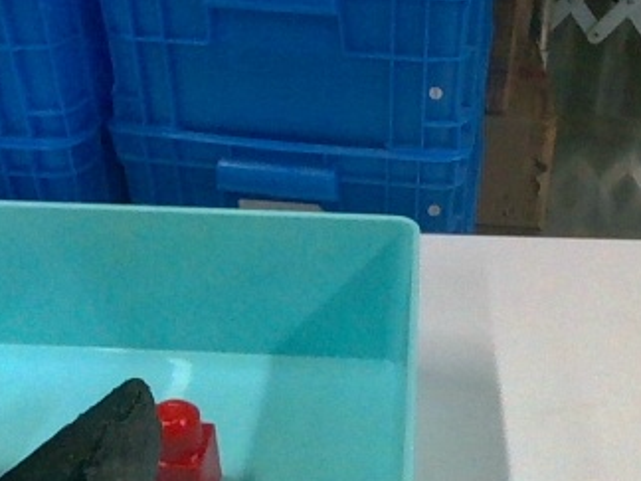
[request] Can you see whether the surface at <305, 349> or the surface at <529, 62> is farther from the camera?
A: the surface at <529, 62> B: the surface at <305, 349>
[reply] A
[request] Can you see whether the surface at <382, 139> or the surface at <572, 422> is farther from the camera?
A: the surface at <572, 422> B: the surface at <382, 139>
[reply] B
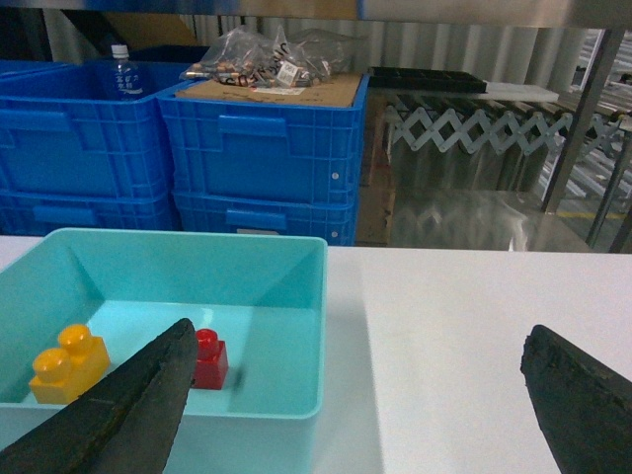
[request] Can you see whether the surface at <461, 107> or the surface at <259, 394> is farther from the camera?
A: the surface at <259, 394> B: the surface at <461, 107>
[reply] B
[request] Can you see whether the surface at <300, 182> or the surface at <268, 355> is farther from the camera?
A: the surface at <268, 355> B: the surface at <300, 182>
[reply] B
